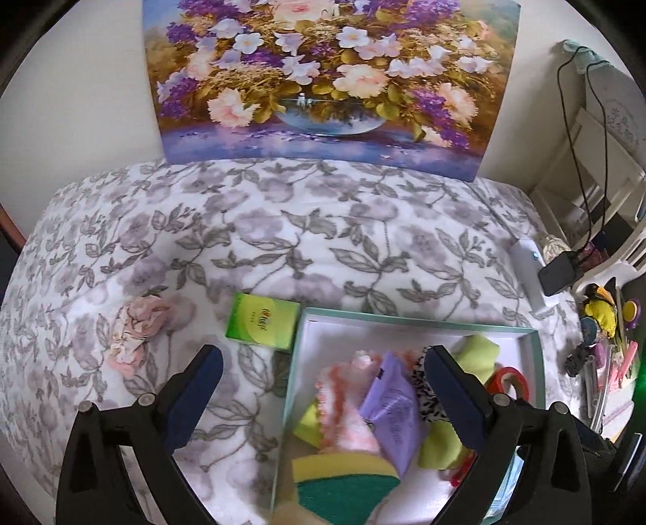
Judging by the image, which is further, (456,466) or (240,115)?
(240,115)

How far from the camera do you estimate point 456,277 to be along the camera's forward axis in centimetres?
28.4

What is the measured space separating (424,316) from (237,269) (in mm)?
217

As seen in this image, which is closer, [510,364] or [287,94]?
[510,364]

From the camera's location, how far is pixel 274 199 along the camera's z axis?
331 millimetres

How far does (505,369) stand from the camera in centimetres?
20.7

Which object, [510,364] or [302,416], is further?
[510,364]

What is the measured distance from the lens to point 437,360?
0.10 m

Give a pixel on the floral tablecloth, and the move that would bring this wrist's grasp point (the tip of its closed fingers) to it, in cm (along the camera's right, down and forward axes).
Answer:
(282, 225), offset (-4.8, -9.7, 16.2)

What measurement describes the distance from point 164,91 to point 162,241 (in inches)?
10.48

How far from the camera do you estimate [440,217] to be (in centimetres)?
32.8

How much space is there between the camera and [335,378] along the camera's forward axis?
19.2 centimetres

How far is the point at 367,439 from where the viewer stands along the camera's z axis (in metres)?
0.15

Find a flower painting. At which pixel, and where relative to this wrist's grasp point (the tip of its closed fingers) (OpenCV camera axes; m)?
(323, 76), offset (0.002, -0.323, 0.140)

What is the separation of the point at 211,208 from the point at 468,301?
0.36 meters

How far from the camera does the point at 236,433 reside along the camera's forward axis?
0.19m

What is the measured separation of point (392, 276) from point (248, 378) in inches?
7.53

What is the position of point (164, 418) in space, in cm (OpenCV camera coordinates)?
(-5.1, 4.5, 5.8)

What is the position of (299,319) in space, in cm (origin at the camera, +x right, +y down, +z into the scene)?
(-2.1, 4.0, 23.4)
